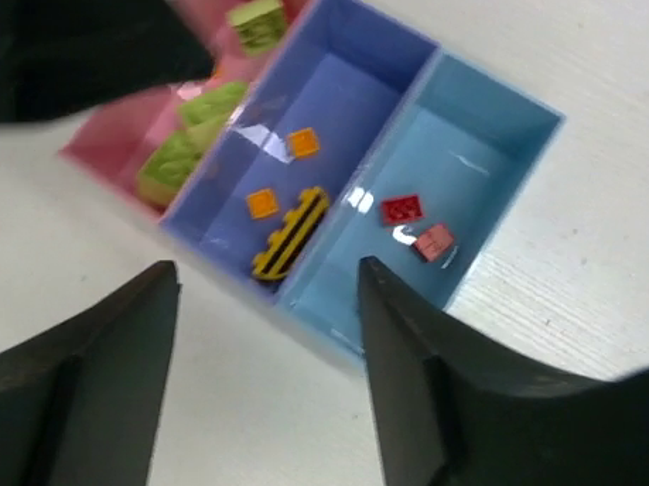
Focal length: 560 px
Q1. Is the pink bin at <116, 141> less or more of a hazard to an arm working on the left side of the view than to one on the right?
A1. more

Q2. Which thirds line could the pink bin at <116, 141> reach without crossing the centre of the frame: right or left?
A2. left

